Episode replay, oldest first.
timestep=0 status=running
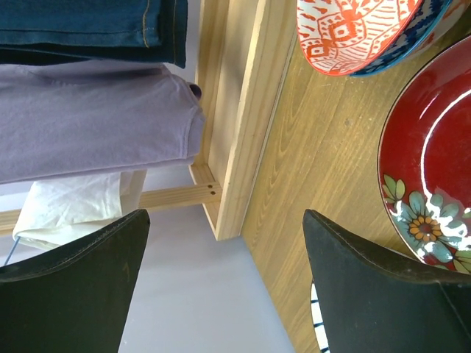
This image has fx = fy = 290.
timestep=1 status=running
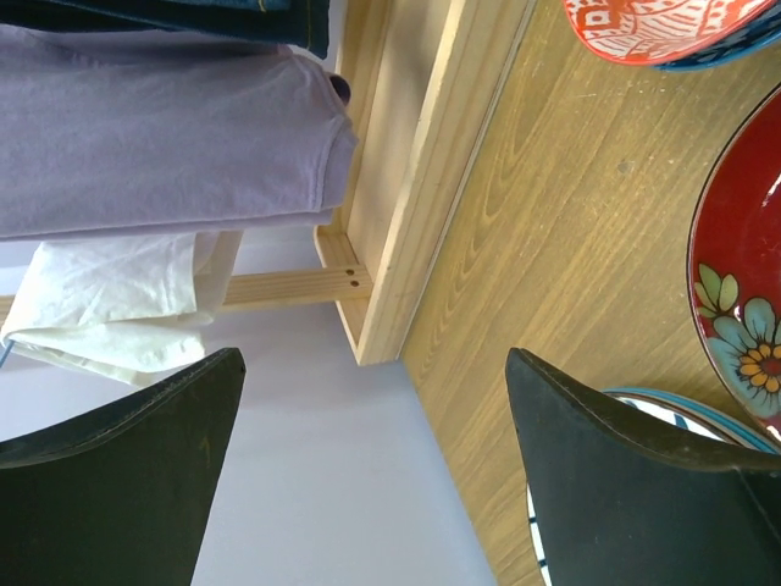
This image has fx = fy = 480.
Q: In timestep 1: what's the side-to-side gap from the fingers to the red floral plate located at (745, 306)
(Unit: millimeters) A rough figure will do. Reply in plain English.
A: Maybe 146 mm to the right.
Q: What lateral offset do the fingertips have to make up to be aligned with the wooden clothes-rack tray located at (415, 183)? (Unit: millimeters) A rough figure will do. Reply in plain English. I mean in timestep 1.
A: It's 24 mm to the right.
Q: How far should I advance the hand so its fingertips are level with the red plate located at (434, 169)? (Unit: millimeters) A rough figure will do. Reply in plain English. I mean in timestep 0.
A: Estimated 49 mm.
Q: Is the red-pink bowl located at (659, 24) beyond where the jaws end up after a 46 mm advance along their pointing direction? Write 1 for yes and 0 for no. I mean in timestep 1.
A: 1
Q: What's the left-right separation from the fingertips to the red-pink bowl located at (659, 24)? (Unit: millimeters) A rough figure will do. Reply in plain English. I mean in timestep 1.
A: Probably 108 mm to the right.
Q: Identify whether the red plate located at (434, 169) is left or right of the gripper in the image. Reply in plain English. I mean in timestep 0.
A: That's right.
